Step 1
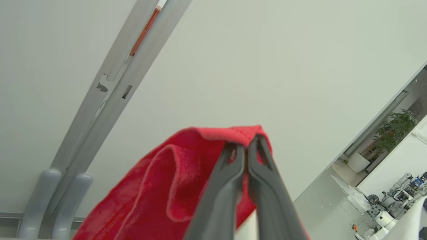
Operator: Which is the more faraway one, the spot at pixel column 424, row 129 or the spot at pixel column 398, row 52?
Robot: the spot at pixel column 424, row 129
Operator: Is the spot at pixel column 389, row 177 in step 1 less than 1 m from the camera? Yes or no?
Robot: no
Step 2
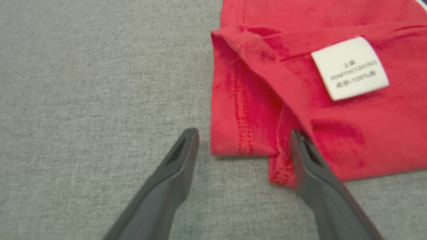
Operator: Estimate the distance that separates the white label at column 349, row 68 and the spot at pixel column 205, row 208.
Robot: 0.090 m
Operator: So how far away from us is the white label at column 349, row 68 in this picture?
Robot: 0.099 m
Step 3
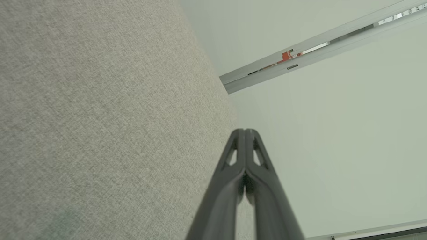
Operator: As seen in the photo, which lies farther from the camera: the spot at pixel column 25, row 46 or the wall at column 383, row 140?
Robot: the wall at column 383, row 140
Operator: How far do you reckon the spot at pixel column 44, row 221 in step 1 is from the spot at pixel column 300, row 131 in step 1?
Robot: 0.819 m
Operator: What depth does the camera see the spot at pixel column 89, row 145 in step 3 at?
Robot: 0.167 m
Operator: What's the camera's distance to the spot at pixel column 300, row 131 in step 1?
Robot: 0.829 m
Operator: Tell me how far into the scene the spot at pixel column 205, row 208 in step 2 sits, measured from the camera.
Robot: 0.097 m
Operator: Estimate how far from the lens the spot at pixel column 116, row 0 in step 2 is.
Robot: 0.195 m
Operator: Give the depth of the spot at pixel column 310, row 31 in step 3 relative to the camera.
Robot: 0.637 m
